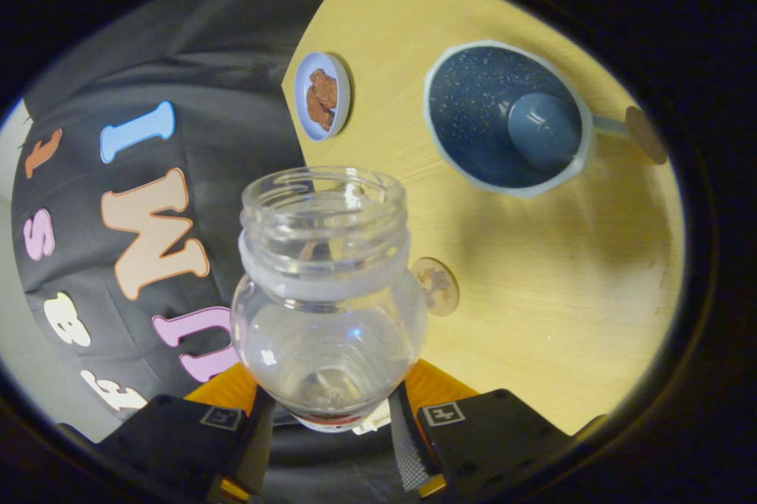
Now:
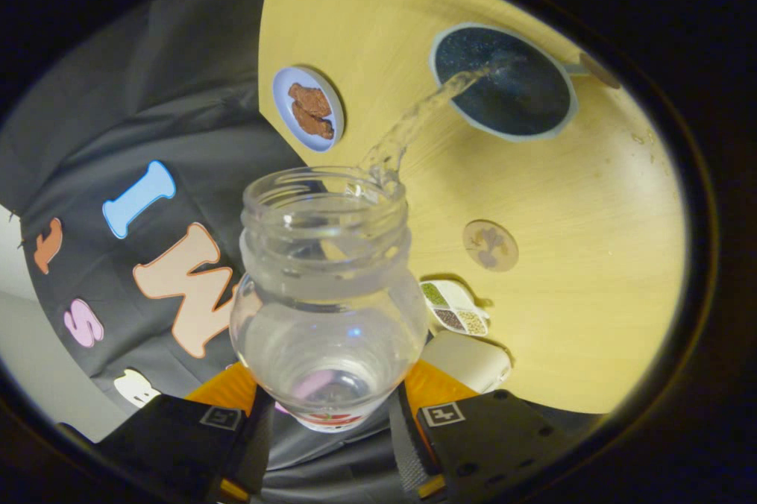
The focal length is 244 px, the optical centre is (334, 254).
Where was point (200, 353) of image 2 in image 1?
[133, 295]
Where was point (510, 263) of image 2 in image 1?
[447, 310]
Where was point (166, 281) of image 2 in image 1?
[128, 215]
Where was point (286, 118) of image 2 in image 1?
[299, 99]
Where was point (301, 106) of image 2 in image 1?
[315, 92]
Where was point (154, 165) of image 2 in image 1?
[164, 104]
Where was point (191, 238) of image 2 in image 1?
[167, 181]
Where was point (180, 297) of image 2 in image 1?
[135, 235]
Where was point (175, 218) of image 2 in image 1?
[161, 159]
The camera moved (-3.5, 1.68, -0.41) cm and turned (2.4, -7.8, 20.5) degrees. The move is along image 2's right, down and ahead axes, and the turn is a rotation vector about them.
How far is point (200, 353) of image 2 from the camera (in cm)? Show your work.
Match in image 1: (133, 295)
Lens distortion: too large to triangulate
Estimated depth ≈ 60.3 cm
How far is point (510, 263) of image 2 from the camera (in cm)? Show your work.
Match in image 1: (447, 310)
Lens distortion: too large to triangulate
Estimated depth ≈ 25.8 cm
